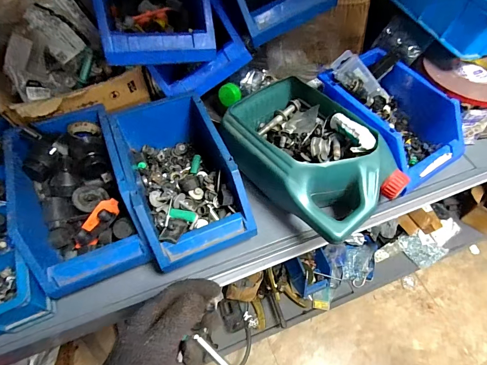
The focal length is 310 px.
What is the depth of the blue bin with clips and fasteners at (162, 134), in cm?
48.4
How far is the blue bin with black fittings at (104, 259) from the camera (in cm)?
45.1
